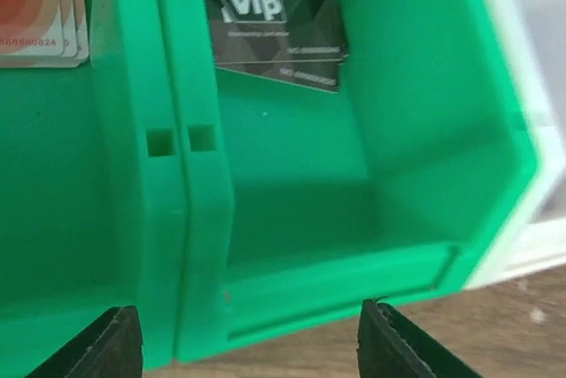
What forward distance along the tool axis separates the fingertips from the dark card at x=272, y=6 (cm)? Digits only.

15.1

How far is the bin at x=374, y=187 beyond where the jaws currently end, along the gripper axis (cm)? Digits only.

11.8

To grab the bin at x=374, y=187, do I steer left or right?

right

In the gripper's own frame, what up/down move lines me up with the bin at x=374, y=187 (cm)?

2.7 down

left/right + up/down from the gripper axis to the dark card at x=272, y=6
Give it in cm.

1.1 to the right, 5.2 up

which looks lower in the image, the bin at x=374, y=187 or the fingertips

the fingertips

